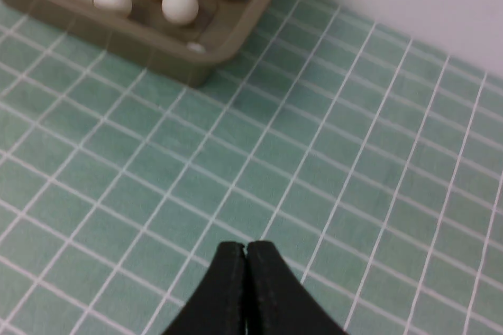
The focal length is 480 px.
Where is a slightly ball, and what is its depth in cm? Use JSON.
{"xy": [180, 1], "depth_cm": 45.9}
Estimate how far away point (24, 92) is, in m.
0.446
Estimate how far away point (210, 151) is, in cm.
44.3
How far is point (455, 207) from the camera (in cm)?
44.9
